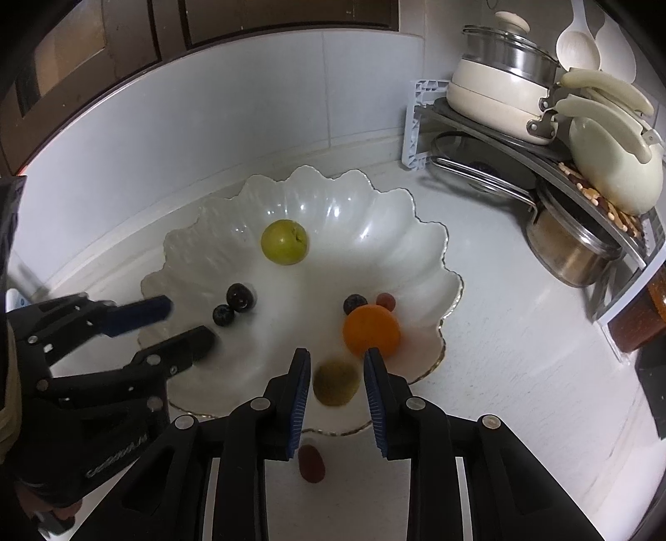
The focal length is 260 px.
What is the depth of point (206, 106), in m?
0.235
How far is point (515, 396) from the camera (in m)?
0.182
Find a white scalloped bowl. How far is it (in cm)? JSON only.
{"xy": [371, 245], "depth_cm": 27.2}
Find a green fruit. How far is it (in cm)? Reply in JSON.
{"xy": [285, 237], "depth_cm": 24.5}
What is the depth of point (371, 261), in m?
0.266
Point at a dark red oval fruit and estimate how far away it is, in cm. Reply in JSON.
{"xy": [311, 462], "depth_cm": 15.7}
